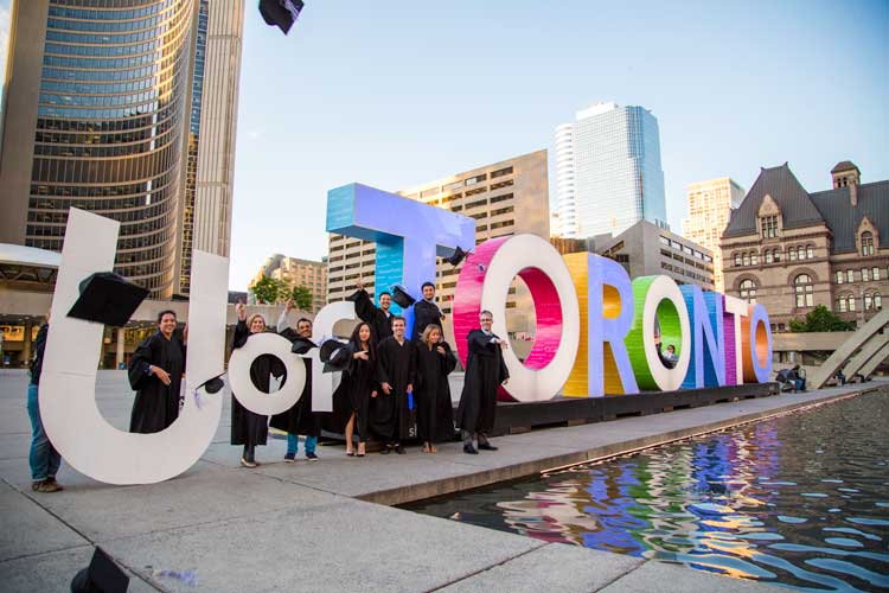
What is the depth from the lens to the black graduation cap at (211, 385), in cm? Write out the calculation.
Edges: (198, 387), (222, 377)
Real span parallel to the image plane ~ 26.4 cm
Span in the image = sqrt((222 - 198)**2 + (387 - 377)**2) = 26 px
Focal length ~ 540 px
Depth = focal length * real span / span in the image = 540 * 26.4 / 26 = 548.3 cm
